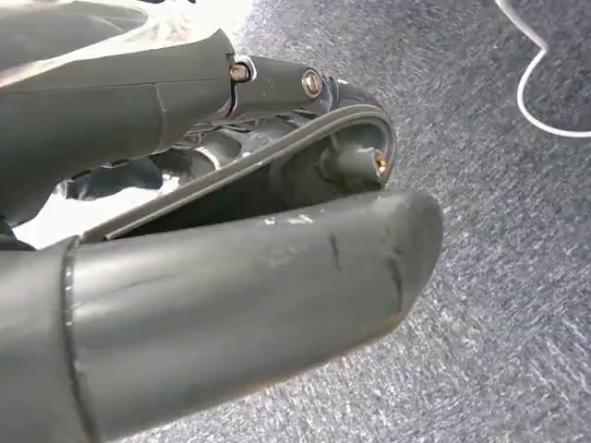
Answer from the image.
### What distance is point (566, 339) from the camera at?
50.3 cm.

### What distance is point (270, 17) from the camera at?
113.9 cm.

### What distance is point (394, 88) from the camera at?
78.9 cm.

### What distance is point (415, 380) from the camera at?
59.6 cm.

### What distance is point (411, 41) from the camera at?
80.2 cm.

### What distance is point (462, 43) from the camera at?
73.1 cm.

